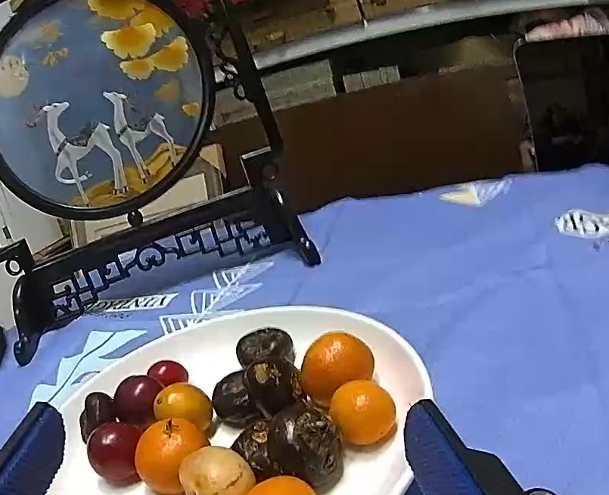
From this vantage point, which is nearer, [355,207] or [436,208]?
[436,208]

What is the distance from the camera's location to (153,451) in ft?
0.750

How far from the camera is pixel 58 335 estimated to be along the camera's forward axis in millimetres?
529

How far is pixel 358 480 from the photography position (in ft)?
0.720

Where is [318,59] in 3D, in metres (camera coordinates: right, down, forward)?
(0.050, -0.522, 1.227)

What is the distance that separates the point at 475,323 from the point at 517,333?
37 millimetres

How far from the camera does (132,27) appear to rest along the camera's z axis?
490 millimetres

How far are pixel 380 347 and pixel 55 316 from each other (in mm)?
461

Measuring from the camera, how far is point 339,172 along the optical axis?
4.126 ft

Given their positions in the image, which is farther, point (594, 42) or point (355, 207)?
point (594, 42)

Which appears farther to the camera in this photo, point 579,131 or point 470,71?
point 470,71

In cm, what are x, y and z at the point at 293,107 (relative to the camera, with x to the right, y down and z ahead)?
(-2.2, -38.4, 124.7)

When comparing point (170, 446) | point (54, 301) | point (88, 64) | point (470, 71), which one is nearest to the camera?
point (170, 446)

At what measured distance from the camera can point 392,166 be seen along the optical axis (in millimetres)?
1205

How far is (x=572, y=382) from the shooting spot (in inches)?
9.49

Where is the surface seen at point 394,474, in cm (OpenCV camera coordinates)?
(4.6, 10.6, 19.9)

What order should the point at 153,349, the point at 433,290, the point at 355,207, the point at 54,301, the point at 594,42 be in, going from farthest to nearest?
the point at 594,42, the point at 355,207, the point at 54,301, the point at 433,290, the point at 153,349

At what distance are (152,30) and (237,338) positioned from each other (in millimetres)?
382

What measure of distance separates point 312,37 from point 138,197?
840 mm

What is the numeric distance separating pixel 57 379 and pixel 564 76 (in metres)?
1.144

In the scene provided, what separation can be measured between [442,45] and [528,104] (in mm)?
296

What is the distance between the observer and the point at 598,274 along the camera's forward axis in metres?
0.329

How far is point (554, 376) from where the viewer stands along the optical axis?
251mm
